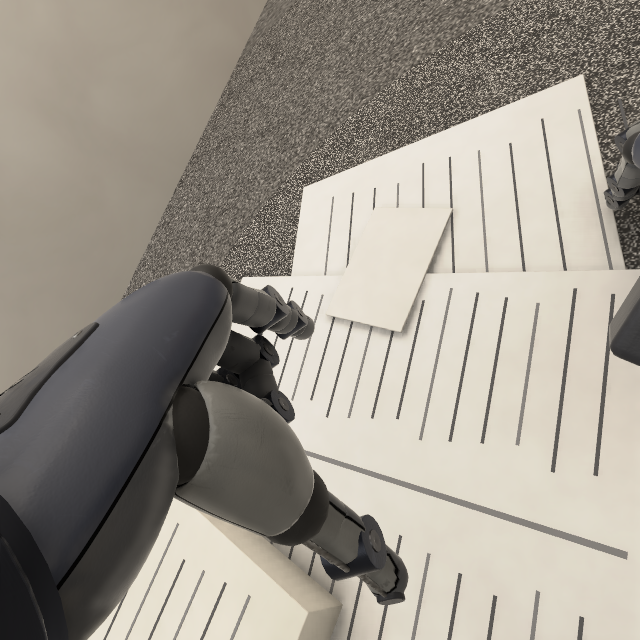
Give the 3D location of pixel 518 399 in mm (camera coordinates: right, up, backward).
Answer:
(141, -56, -303)

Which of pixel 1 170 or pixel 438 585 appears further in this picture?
pixel 1 170

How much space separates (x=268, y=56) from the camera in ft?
2.496

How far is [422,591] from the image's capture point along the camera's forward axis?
0.292 metres

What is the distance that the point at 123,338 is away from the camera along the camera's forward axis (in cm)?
9.6

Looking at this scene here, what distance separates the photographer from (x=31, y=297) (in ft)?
3.134

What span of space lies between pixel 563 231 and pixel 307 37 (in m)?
0.582

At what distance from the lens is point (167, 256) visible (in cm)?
69.0

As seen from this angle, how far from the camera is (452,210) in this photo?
1.310ft

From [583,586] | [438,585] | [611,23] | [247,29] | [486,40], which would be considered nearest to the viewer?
[583,586]

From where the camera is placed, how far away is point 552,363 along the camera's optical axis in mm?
299

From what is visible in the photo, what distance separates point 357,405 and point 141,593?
254 millimetres

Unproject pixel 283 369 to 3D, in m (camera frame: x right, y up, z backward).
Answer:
(-0.038, -0.051, -0.442)

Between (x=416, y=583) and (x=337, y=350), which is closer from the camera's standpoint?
(x=416, y=583)

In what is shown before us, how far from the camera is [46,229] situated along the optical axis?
95.9 centimetres

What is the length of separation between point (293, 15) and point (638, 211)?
709 millimetres

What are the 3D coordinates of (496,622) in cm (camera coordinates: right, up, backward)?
(10.9, -18.6, -26.3)

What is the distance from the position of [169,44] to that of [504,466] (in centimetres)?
126.3

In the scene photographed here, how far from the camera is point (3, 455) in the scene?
0.231ft

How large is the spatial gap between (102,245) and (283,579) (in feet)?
3.181

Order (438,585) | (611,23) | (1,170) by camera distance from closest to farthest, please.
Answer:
(438,585)
(611,23)
(1,170)

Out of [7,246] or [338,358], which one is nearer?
[338,358]

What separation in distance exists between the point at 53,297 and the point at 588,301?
105.9cm
